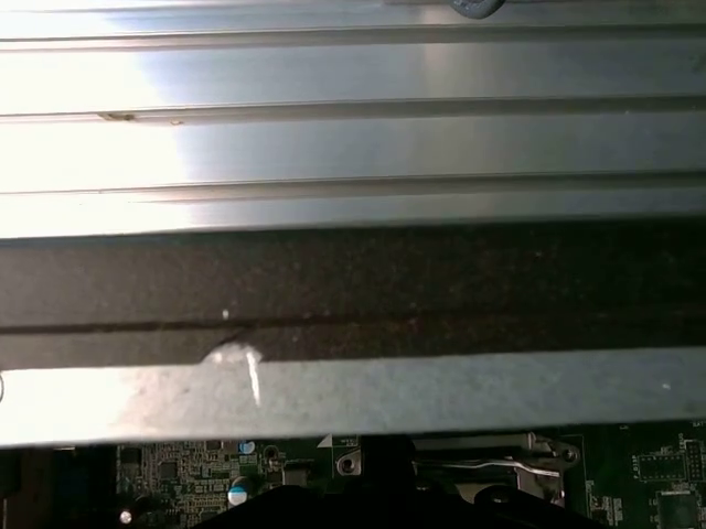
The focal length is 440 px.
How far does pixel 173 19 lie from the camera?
0.220 metres

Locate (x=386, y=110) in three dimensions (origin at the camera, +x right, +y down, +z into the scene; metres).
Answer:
(0.017, -0.082, 0.222)

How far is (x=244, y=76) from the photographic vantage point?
0.221 metres

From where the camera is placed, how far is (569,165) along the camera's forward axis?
8.73 inches

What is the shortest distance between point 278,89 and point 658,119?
195 millimetres

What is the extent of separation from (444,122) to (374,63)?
4.7 centimetres

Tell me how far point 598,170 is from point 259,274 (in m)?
0.232

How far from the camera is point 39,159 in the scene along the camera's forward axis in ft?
0.713

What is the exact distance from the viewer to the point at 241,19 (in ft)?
0.725

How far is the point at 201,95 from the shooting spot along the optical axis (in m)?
0.220

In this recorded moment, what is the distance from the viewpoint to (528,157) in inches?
8.74

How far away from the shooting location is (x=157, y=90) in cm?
22.0

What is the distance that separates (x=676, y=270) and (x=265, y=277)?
0.037 metres

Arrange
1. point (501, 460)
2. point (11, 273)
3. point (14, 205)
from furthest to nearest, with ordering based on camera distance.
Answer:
point (14, 205), point (501, 460), point (11, 273)

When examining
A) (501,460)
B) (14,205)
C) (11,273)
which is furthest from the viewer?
(14,205)

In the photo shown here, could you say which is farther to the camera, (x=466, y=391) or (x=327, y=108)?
(x=327, y=108)

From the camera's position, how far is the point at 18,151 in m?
0.217

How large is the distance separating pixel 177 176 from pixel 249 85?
0.195 ft

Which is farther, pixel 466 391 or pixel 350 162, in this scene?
pixel 350 162

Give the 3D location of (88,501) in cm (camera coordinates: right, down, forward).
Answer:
(-10.8, 9.5, 17.6)

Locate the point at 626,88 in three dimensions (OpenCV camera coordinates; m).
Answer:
(0.141, -0.094, 0.223)

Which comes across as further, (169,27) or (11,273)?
(169,27)

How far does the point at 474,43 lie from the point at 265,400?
236 mm
